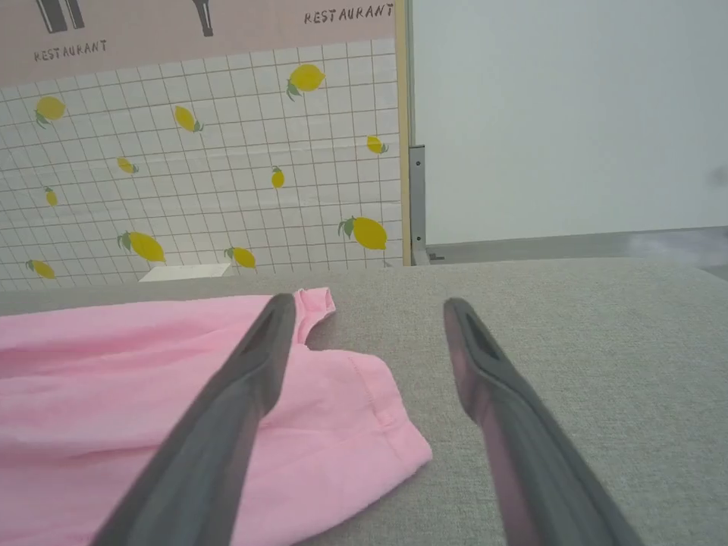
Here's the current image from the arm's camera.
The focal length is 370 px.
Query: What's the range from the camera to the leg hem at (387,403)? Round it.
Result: roughly 0.24 m
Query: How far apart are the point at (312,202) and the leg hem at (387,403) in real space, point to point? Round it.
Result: roughly 0.70 m
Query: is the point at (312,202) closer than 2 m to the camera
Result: yes
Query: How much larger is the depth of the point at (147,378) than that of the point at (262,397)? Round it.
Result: roughly 0.16 m
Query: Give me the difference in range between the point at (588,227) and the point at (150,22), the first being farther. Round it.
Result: roughly 0.35 m
